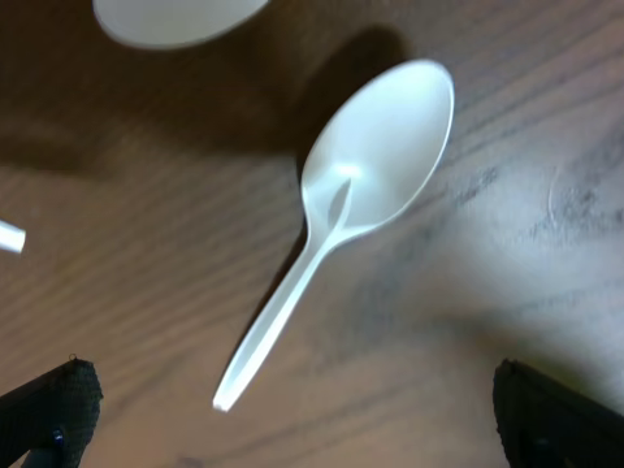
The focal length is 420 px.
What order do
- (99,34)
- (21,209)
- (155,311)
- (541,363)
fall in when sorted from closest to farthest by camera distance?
(99,34)
(21,209)
(155,311)
(541,363)

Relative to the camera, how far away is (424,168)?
13.6 centimetres

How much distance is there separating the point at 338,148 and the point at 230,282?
0.219ft

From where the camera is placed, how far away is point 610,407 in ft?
0.665

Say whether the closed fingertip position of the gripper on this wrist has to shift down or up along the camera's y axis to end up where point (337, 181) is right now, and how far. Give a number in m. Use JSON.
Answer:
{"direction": "up", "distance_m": 0.051}

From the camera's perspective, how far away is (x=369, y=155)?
0.444 feet

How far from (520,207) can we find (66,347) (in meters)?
0.189

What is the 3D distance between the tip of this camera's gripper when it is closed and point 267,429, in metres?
0.124

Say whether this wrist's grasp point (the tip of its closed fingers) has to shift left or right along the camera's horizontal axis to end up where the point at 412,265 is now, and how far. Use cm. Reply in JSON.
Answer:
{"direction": "right", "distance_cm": 4.4}

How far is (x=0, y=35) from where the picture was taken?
12.0 cm

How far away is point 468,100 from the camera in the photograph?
5.31 inches

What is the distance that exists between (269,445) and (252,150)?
0.488 feet

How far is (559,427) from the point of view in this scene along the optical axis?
0.244ft

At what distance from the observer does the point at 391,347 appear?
181 millimetres

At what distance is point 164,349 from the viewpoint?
17.7cm

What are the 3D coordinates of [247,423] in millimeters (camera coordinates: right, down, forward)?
(-31, 90, 199)

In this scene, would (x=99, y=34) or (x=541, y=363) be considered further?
(x=541, y=363)

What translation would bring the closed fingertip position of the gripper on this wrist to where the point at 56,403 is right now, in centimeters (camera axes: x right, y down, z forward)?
(-4.3, -0.2, -1.8)

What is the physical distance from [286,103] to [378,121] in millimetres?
29

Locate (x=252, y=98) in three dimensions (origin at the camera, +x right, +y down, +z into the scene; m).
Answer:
(-0.019, -0.043, 0.131)

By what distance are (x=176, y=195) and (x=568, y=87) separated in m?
0.132

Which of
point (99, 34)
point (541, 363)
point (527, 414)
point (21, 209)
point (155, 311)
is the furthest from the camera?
point (541, 363)

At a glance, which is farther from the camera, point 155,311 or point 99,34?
point 155,311

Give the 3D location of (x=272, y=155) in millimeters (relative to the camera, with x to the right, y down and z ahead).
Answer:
(-13, -26, 140)

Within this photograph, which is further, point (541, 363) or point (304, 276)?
point (541, 363)

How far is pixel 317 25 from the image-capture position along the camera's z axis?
0.123 m

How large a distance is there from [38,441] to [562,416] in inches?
3.63
